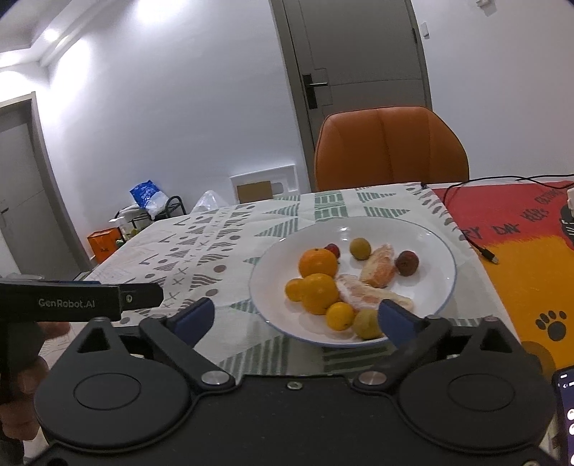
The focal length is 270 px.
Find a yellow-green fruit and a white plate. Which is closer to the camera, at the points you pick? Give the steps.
Yellow-green fruit: pixel (359, 246), depth ≈ 31.7 cm
White plate: pixel (431, 285), depth ≈ 23.4 cm
Compare the depths: 23.4 < 31.7
Closer to the camera: white plate
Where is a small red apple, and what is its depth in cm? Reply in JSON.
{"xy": [333, 248], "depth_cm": 32.1}
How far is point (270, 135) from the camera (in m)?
1.703
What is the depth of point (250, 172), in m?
1.835
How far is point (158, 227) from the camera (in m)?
0.624
